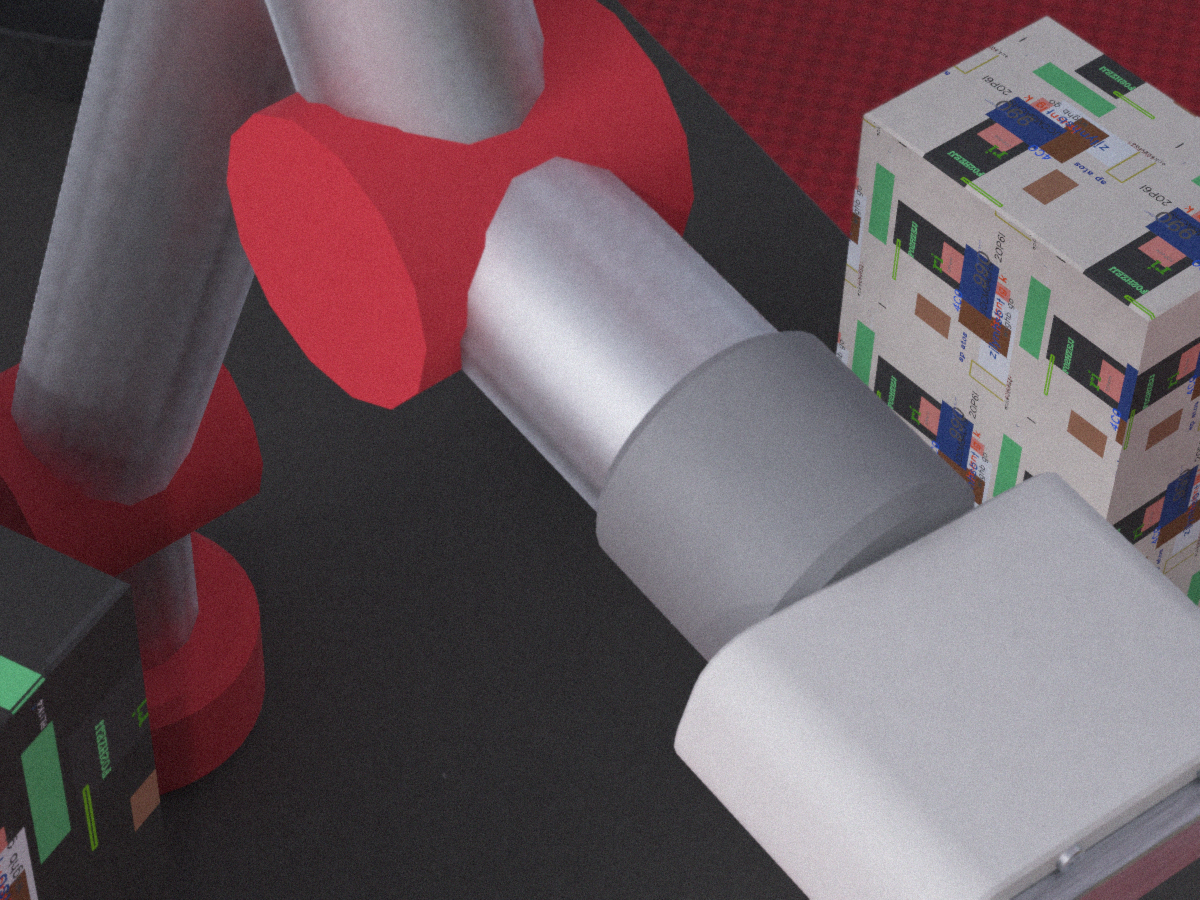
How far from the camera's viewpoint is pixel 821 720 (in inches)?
17.85

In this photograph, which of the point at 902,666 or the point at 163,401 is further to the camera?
the point at 163,401

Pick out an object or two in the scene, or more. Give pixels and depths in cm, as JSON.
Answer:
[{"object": "box", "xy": [1039, 282], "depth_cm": 71.7}]

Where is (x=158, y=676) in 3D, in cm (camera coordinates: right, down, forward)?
(-11.5, 5.9, 76.3)

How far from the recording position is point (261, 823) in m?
0.774

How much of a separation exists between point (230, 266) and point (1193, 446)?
26.8cm

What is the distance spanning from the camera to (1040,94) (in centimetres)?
74.8

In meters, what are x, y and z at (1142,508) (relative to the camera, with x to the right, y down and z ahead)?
(0.139, 0.015, 0.751)

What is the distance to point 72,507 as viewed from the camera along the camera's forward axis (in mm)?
702

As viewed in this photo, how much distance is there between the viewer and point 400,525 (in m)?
0.851

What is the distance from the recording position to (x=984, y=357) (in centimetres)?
74.9

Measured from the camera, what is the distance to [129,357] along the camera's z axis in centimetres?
64.2

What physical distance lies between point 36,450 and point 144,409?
45 mm

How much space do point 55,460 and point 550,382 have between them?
225 millimetres

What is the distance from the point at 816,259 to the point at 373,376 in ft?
1.380

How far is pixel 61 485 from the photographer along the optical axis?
701 millimetres

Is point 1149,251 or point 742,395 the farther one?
point 1149,251

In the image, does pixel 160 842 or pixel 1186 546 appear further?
pixel 1186 546
